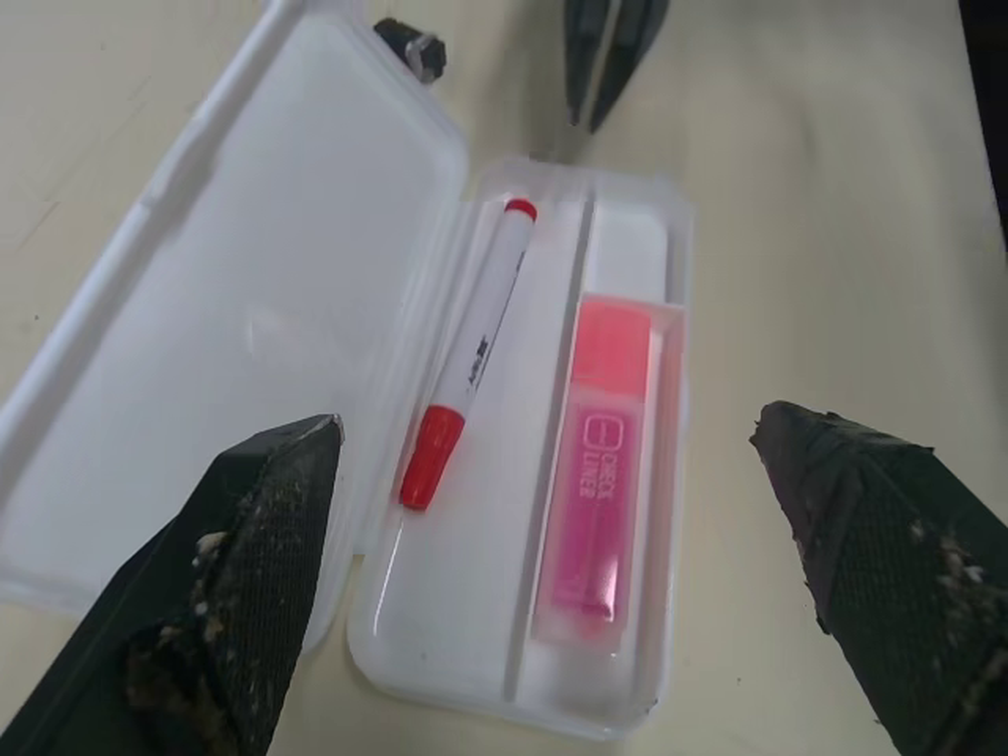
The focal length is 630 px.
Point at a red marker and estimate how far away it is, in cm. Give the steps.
Location: (460, 378)
Endpoints: (452, 348), (488, 361)
Size in the image = sqrt((488 - 452)^2 + (361 - 348)^2) = 38 px
Actual size ≈ 1.3 cm
Depth = focal length * actual size / size in the image = 630 * 1.3 / 38 = 21.6 cm
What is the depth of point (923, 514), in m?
0.066
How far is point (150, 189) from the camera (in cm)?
15.0
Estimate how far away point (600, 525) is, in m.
0.188
